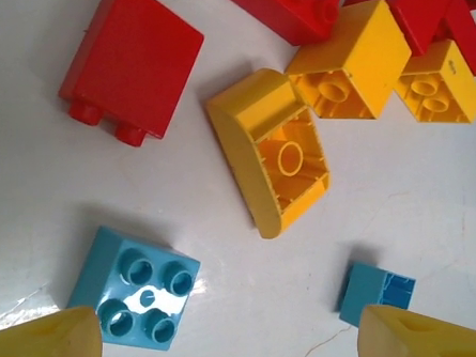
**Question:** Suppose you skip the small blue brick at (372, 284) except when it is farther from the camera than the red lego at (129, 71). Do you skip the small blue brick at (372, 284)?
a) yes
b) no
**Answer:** b)

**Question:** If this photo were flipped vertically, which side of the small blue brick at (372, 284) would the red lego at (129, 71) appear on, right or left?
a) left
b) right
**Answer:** a)

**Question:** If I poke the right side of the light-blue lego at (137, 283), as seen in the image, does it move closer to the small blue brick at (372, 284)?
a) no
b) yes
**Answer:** a)

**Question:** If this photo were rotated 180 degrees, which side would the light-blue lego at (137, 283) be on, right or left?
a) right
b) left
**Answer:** a)

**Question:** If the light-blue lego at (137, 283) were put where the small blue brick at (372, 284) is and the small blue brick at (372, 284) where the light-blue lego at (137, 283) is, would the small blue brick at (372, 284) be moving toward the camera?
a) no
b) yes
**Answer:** b)

